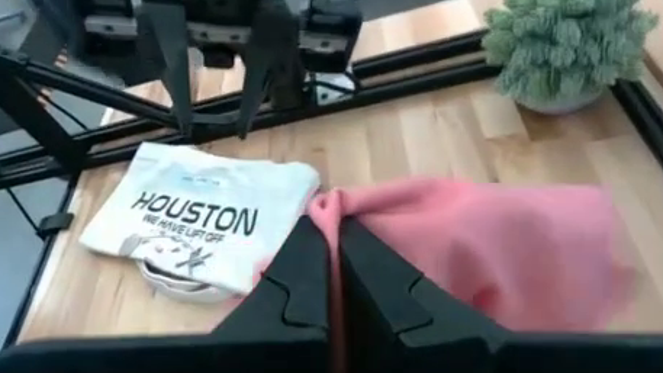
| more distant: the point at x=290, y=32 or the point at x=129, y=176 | The point at x=129, y=176. |
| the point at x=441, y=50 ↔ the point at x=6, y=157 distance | 72.4 centimetres. |
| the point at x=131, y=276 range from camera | 55.4 centimetres. |
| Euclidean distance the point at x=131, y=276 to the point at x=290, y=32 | 40.0 centimetres. |
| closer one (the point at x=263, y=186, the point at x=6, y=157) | The point at x=263, y=186. |
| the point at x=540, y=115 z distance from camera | 54.8 centimetres. |
